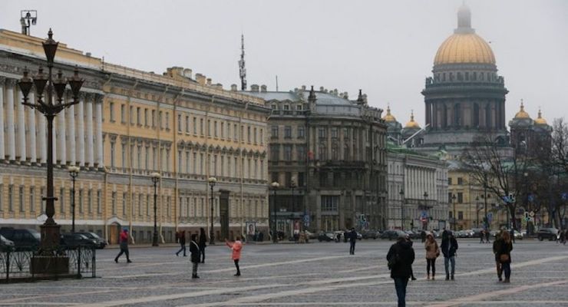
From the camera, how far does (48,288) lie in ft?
161

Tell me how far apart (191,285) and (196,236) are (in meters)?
9.52

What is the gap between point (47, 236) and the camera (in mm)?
55250

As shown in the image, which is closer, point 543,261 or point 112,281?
point 112,281

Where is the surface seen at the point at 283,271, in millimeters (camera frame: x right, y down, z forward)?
(-13, 3999, 62062)

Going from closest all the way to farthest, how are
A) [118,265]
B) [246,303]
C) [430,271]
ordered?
[246,303] < [430,271] < [118,265]

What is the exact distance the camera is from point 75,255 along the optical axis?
192 ft

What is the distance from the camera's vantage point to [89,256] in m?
61.4

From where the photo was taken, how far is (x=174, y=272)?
62.4m

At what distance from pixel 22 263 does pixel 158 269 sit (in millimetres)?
8490

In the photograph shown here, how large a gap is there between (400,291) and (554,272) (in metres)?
21.3

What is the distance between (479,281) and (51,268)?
12.9 meters

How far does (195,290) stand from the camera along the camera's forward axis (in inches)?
1900

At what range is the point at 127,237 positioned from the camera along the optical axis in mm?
76000

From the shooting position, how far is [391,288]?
157ft

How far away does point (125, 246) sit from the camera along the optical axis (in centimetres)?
7388

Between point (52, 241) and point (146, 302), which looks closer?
point (146, 302)

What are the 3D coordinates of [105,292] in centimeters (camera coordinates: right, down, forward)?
(-462, 361, 4734)

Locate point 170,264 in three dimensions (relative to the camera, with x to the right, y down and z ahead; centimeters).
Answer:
(-441, 432, 7125)

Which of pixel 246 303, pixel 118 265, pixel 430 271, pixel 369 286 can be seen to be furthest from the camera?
pixel 118 265

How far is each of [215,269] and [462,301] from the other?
2421 cm

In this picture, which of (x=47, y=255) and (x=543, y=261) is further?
(x=543, y=261)

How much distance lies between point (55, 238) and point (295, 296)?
1317 centimetres
